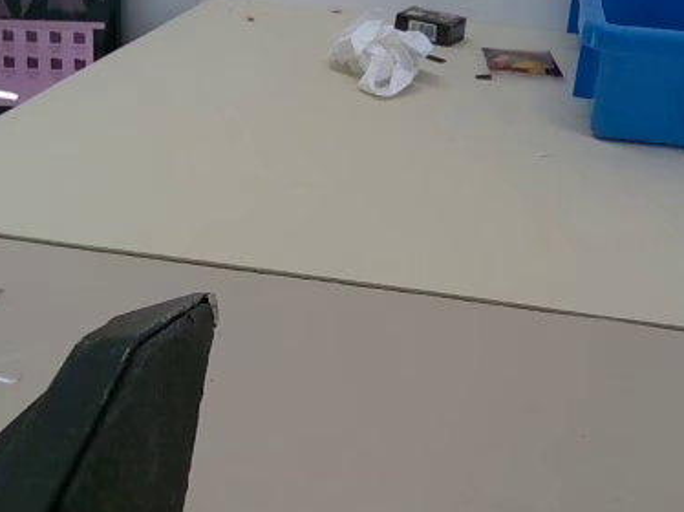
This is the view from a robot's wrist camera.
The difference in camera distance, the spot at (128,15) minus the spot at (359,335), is 0.510 m.
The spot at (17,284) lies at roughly 0.265 m from the camera.
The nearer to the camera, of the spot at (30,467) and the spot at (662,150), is the spot at (30,467).
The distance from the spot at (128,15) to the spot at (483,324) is 0.624 m.
